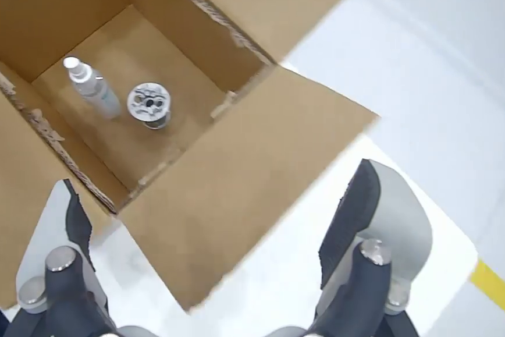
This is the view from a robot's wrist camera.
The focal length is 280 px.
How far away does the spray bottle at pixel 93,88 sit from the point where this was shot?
34.8cm

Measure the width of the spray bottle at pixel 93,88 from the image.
3.7cm

